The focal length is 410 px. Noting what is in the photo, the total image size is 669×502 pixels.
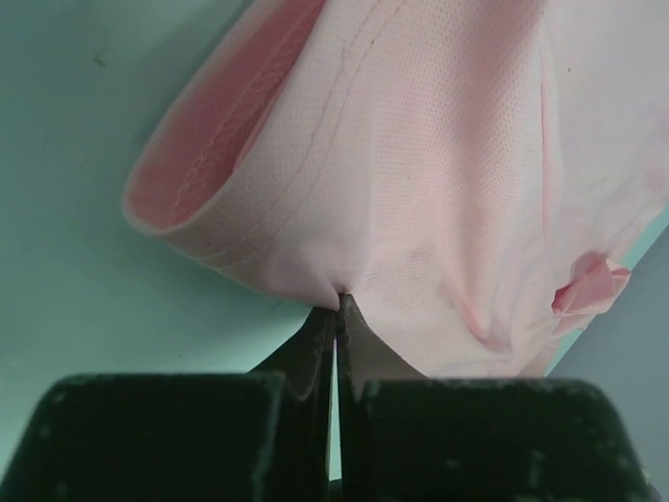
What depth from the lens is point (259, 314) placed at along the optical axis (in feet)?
0.45

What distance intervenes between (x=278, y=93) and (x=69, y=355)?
0.08 m

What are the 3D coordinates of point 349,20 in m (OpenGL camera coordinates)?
(0.004, 0.057, -0.101)

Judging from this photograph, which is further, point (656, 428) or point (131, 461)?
point (656, 428)

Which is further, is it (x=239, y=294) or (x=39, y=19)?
(x=239, y=294)

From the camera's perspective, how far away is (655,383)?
0.70 m

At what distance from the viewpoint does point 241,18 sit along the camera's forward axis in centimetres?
8.5

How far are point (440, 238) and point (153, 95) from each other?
0.445 ft

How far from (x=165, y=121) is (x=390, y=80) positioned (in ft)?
0.22

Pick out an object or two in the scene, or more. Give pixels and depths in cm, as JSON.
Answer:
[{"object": "pink cloth", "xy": [439, 157], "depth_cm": 15.5}]

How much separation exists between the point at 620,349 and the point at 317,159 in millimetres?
850

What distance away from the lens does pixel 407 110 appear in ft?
0.44

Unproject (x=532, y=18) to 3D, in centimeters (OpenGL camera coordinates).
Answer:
(6.5, 7.4, -13.1)

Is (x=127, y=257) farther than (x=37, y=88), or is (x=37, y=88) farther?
(x=127, y=257)

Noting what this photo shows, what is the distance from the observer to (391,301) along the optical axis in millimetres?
181

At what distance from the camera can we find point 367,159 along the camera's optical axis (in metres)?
0.13

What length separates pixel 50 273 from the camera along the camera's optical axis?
0.283ft

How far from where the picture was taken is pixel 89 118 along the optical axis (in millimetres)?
76
